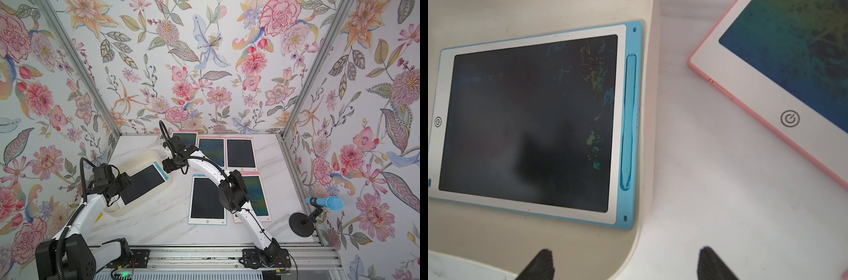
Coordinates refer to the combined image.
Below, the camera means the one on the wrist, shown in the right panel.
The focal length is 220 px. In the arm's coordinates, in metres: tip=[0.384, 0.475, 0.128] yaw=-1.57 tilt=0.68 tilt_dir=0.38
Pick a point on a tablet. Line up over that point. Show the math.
Tablet: at (527, 124)
Going straight down, the gripper lands at: (659, 222)
Error right in the image ≈ -0.137 m
Error up in the image ≈ 0.089 m
Image right, in the arm's axes = (cos(yaw), sin(yaw)) = (cos(-1.57), sin(-1.57)) = (0.001, -1.000)
Image up, in the arm's axes = (-sin(yaw), cos(yaw)) = (1.000, 0.001)
Move = error right × image right + error up × image up = -0.137 × (0.001, -1.000) + 0.089 × (1.000, 0.001) = (0.089, 0.137) m
Goal = tip + move = (0.384, 0.475) + (0.089, 0.137) = (0.473, 0.612) m
Distance to move = √(0.089² + 0.137²) = 0.163 m
Lined up to begin with (within 0.02 m)? 0.163 ≥ 0.02, so no
